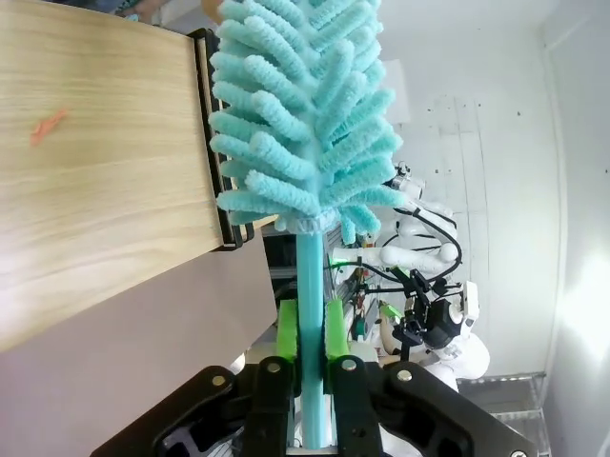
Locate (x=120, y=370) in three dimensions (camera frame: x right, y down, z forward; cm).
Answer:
(-33.4, 24.8, 53.2)

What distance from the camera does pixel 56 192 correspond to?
162 mm

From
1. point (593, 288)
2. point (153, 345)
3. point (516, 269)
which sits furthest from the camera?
point (516, 269)

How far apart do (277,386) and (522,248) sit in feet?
11.78

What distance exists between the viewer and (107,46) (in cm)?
19.0

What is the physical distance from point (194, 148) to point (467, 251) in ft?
11.21

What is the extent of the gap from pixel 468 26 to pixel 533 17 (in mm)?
656

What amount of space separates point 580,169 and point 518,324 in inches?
68.94

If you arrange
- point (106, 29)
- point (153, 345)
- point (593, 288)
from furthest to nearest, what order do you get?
point (593, 288)
point (153, 345)
point (106, 29)

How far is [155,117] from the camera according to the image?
0.781 feet

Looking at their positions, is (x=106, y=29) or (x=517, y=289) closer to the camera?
(x=106, y=29)

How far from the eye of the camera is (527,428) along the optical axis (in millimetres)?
2637

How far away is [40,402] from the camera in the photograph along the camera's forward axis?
1.221ft

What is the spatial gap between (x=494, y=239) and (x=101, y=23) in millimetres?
3529

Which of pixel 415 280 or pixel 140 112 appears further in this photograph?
pixel 415 280

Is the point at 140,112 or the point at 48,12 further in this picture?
the point at 140,112

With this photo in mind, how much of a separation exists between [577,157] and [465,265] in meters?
1.55

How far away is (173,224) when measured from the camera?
0.25 metres

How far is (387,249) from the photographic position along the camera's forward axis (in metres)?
1.86

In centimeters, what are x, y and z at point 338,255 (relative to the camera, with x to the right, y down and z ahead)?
(19.7, 12.9, 201.8)

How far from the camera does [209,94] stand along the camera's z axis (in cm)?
28.5

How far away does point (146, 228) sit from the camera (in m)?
0.23

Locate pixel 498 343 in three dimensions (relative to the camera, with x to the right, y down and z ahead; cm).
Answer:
(213.3, 120.7, 327.9)
